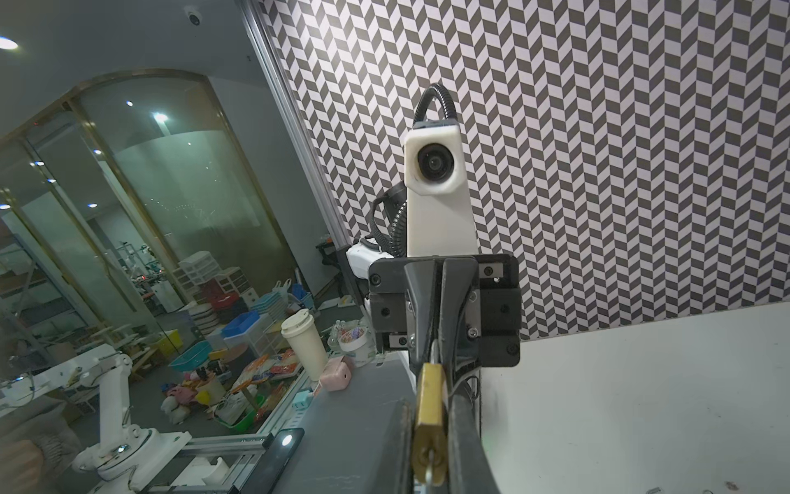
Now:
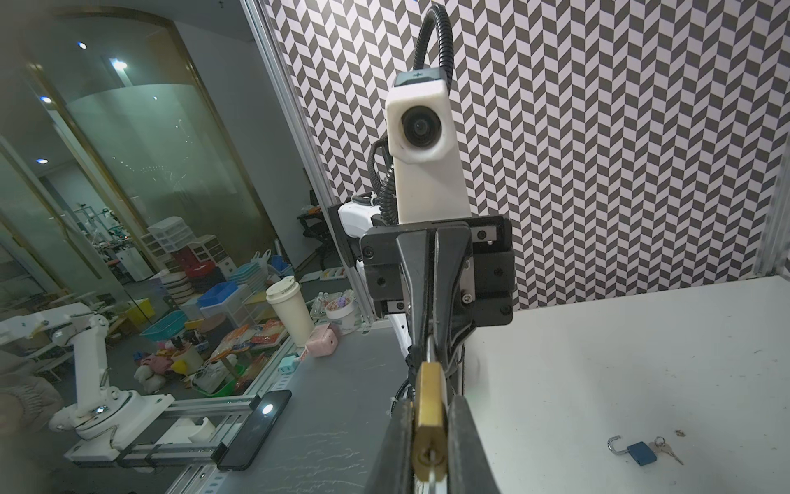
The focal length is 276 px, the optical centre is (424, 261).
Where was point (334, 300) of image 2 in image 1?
[349, 331]
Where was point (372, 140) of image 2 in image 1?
[381, 174]
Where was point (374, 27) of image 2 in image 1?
[380, 71]
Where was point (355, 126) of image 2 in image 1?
[364, 162]
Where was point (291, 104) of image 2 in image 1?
[304, 145]
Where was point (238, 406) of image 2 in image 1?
[252, 446]
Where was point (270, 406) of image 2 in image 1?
[283, 446]
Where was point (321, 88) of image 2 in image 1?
[332, 129]
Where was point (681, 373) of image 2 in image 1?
[725, 410]
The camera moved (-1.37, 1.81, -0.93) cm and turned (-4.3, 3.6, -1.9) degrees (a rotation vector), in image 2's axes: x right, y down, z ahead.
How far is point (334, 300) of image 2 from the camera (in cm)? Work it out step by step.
Same point in image 1: (349, 331)
Lens distortion: small
Corrected for the turn = (349, 331) rotated by (4.3, -3.6, 1.9) degrees = (329, 308)
Disparity in y = 308 − 300 = 8 px, too small to triangulate
Estimated depth ≈ 86.2 cm
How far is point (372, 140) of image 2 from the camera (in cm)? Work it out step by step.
Same point in image 1: (381, 174)
Lens distortion: small
Corrected for the turn = (381, 174) rotated by (4.3, -3.6, 1.9) degrees = (365, 148)
Disparity in y = 148 − 140 = 8 px, too small to triangulate
Estimated depth ≈ 65.5 cm
